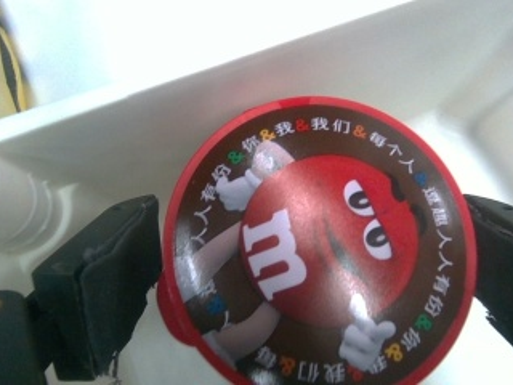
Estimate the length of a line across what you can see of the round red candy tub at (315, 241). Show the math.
Real size ≈ 6.4 cm
Opposite edges: (164, 239), (473, 239)
Apparent size = 473 - 164 = 309 px
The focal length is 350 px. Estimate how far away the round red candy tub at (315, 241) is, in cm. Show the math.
Distance = focal length * real size / apparent size = 350 * 6.4 / 309 = 7.2 cm
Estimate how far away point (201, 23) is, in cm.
17.4
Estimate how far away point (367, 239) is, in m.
0.069
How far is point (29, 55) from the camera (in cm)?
16.1
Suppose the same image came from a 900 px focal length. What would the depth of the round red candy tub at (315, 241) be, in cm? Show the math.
Distance = focal length * real size / apparent size = 900 * 6.4 / 309 = 18.6 cm
